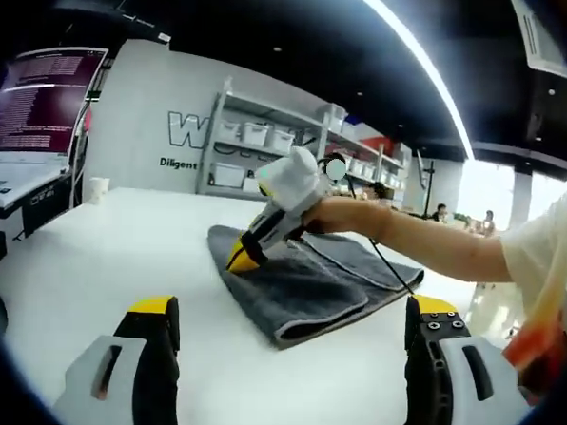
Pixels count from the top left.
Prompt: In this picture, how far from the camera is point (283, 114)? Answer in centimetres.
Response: It's about 248.7 cm away.

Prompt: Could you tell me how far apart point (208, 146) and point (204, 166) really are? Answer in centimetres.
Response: Around 22.9 cm.

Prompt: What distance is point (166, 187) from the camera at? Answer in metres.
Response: Close to 2.358 m.

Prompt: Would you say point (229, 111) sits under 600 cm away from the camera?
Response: Yes

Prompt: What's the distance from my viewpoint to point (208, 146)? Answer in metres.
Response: Depth: 1.982 m.

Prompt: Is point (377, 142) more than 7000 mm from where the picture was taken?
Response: No

